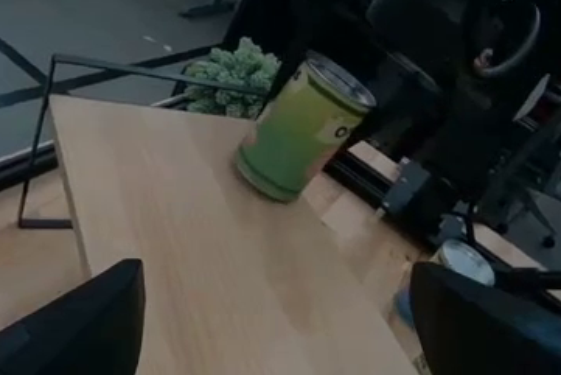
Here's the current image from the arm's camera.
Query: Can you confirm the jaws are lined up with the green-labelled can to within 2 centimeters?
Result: No.
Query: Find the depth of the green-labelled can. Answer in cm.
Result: Looks like 37.6 centimeters.
